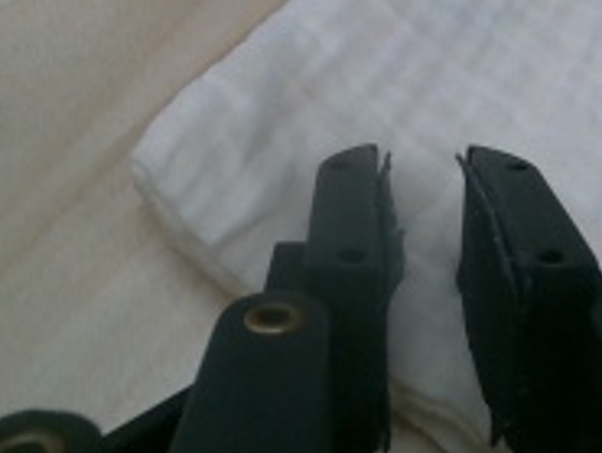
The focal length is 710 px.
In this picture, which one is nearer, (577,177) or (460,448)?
(460,448)

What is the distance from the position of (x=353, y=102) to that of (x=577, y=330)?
0.173ft

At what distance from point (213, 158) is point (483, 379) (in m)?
0.046

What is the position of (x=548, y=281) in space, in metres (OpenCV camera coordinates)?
(0.024, 0.005, 0.069)

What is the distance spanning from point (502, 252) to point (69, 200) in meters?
0.078

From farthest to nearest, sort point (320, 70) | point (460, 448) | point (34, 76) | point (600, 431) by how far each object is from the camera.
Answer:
point (34, 76) → point (320, 70) → point (460, 448) → point (600, 431)

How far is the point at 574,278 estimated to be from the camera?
0.225 feet

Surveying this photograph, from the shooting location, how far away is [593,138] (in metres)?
0.118

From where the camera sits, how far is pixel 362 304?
0.072 metres

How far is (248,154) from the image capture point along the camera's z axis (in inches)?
3.96

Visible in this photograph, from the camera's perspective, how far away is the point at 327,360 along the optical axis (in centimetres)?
6.4

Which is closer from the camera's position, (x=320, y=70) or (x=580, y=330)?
(x=580, y=330)

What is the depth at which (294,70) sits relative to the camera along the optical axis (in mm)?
109

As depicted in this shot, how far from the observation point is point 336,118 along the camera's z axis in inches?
4.19

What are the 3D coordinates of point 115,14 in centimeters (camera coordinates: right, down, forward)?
(-3.6, -4.2, 13.9)

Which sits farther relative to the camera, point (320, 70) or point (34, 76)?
point (34, 76)

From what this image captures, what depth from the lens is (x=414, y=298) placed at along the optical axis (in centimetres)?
9.4

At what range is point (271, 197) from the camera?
99mm

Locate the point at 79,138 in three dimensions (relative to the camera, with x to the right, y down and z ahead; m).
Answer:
(-0.039, -0.016, 0.128)

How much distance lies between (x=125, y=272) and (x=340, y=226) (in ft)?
0.171

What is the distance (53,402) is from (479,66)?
3.45 inches

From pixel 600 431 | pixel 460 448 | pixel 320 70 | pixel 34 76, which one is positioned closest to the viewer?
pixel 600 431

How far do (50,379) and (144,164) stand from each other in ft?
0.117
